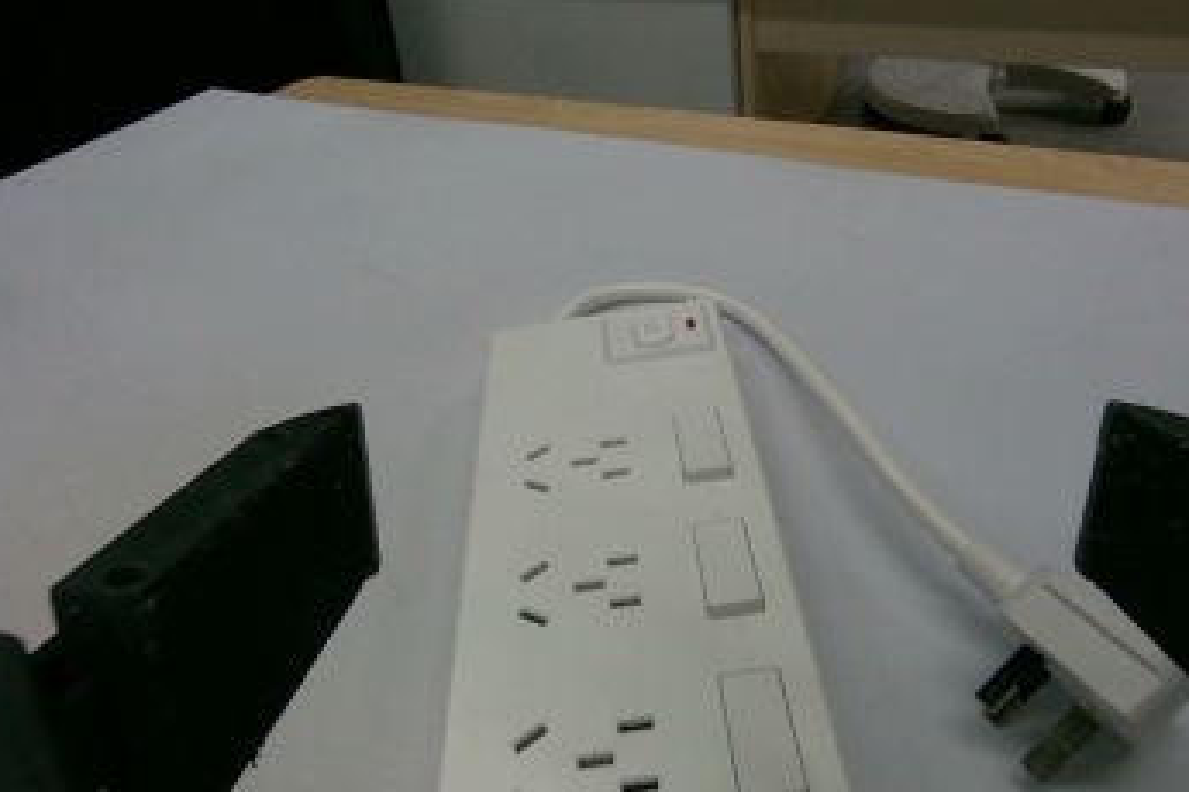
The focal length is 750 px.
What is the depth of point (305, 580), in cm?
7.6
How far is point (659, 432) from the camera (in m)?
0.232
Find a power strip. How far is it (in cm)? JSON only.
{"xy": [635, 686], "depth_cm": 16.8}
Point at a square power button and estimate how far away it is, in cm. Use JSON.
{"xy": [656, 332], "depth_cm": 26.8}
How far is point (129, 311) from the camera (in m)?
0.373
